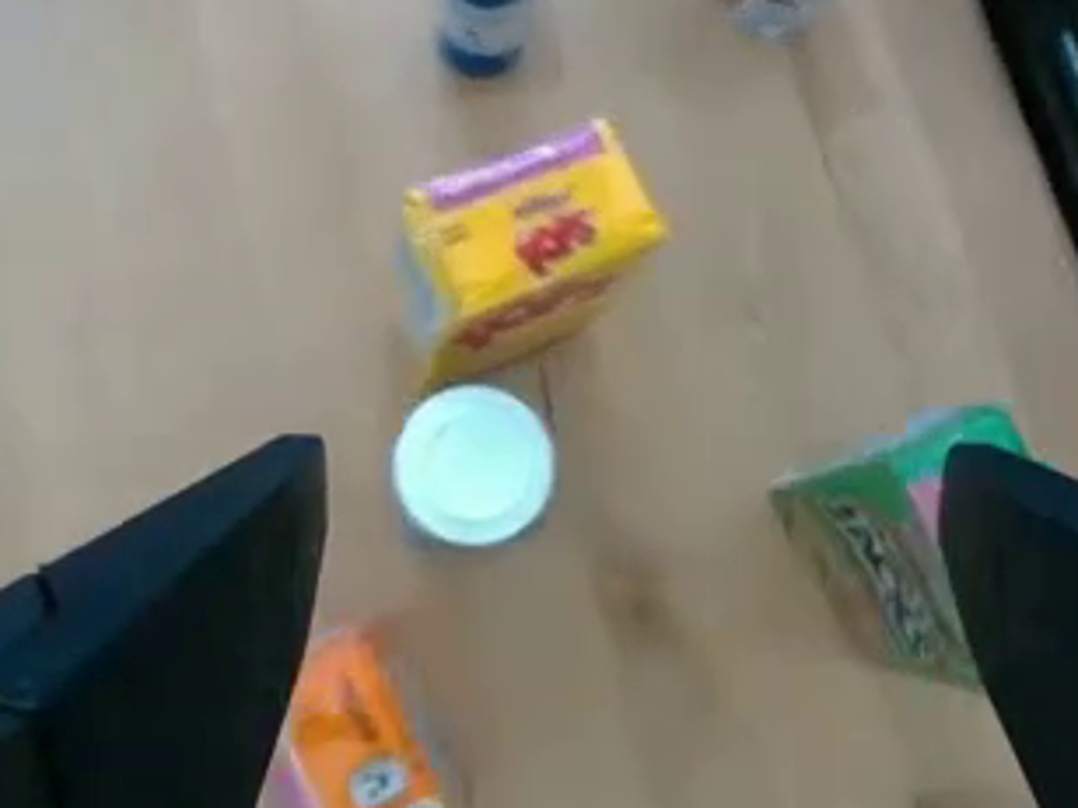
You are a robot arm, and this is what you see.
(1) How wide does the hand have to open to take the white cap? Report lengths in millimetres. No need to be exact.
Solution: Approximately 45 millimeters
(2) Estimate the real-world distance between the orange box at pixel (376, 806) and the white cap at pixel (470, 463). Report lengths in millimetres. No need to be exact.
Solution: Approximately 91 millimeters
